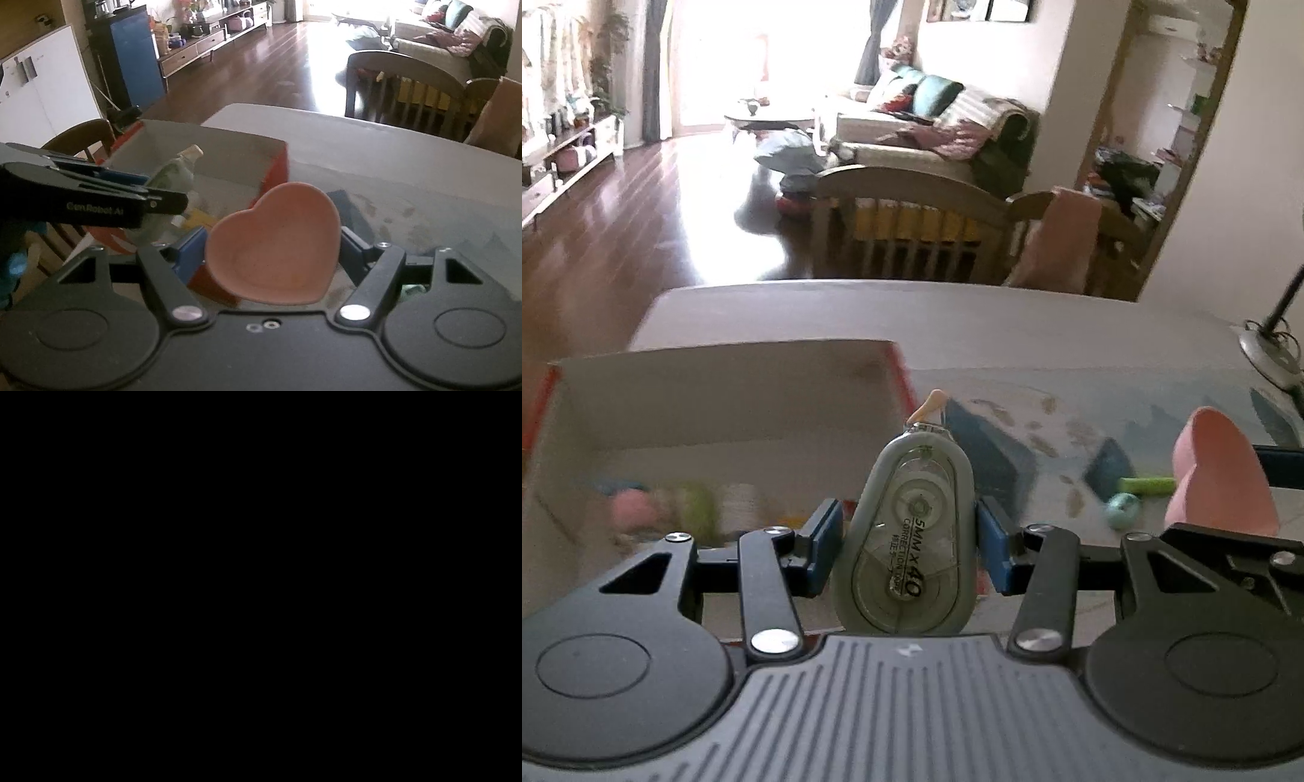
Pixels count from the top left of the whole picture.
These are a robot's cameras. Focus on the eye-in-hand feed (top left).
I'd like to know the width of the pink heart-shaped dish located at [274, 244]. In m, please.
0.063 m.

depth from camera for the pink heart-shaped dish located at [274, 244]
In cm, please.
13.4 cm.

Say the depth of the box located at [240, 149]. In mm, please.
440 mm.

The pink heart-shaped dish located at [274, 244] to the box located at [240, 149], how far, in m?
0.317 m.

